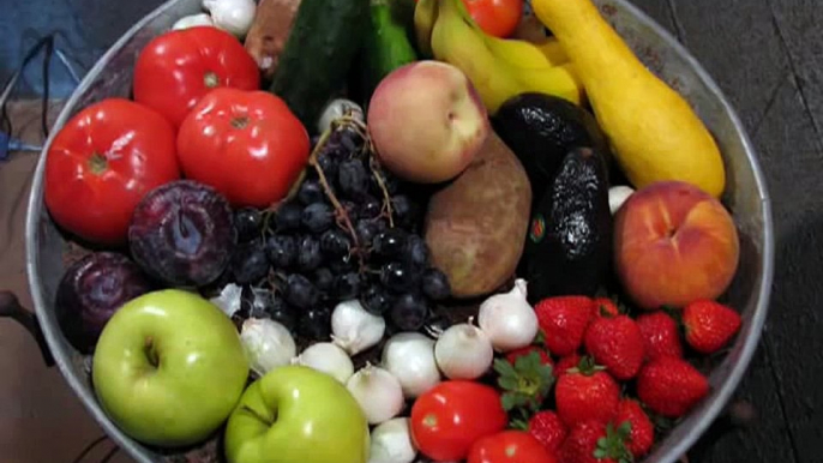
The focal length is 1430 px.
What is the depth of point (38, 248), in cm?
78.7
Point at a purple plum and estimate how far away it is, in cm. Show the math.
Position in the image: (182, 234)
Edges: (142, 200), (224, 268)
Span in the image = √((224 − 142)² + (268 − 200)²) = 107 px
Real span ≈ 5.6 cm
Distance = focal length × real span ÷ span in the image = 1430 × 5.6 ÷ 107 = 74.8 cm
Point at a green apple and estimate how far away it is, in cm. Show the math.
Position in the image: (169, 368)
Edges: (160, 445), (178, 289)
Span in the image = √((178 − 160)² + (445 − 289)²) = 157 px
Real span ≈ 7.9 cm
Distance = focal length × real span ÷ span in the image = 1430 × 7.9 ÷ 157 = 72.0 cm
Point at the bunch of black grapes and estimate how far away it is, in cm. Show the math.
Position in the image: (338, 246)
Edges: (230, 268), (420, 227)
Span in the image = √((420 − 230)² + (268 − 227)²) = 194 px
Real span ≈ 10.3 cm
Distance = focal length × real span ÷ span in the image = 1430 × 10.3 ÷ 194 = 75.9 cm
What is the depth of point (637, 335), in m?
0.74
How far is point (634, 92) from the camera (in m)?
0.80
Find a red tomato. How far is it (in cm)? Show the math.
Position in the image: (107, 168)
Edges: (65, 228), (149, 109)
Span in the image = √((149 − 65)² + (228 − 109)²) = 146 px
Real span ≈ 8.0 cm
Distance = focal length × real span ÷ span in the image = 1430 × 8.0 ÷ 146 = 78.4 cm
